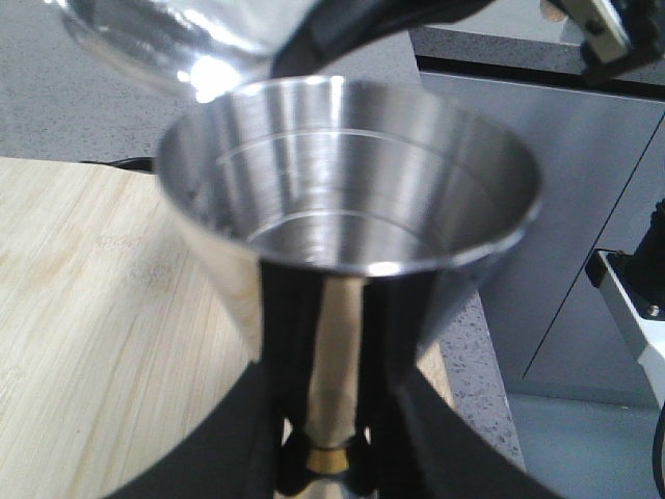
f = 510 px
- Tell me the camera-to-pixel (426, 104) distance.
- 0.108 metres
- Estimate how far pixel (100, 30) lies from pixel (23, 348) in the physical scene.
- 0.134 metres
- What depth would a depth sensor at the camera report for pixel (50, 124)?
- 0.375 metres
